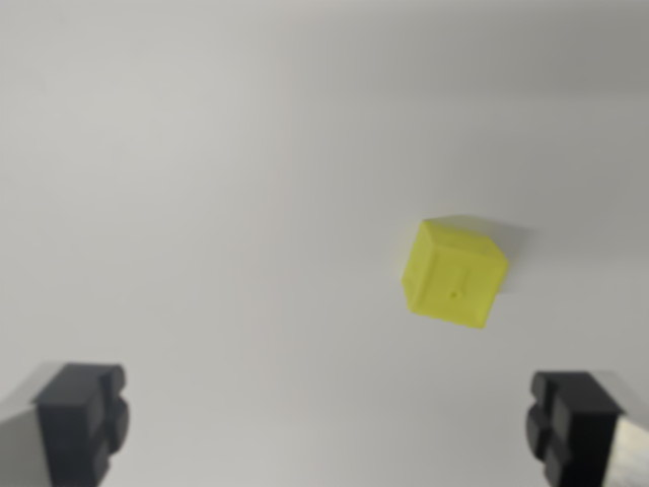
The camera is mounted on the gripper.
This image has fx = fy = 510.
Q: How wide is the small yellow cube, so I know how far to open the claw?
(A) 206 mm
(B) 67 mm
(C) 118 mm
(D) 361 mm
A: B
